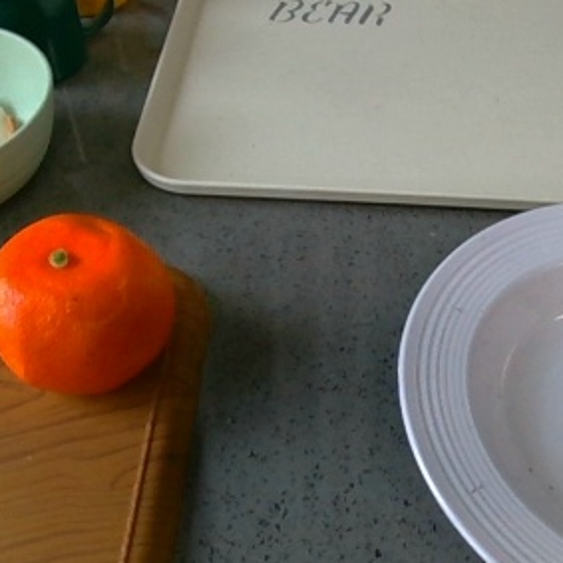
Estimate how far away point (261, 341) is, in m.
0.377
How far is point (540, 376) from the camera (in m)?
0.358
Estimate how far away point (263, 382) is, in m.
0.358
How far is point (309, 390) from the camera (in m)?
0.355
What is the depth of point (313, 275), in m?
0.400
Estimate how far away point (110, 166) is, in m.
0.454
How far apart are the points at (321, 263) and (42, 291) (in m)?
0.153
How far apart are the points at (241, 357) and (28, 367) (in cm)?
9.7
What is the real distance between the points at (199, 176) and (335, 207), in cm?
8.6
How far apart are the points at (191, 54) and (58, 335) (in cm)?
28.9
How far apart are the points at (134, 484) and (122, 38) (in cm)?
38.0
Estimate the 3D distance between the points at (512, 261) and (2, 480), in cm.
23.9
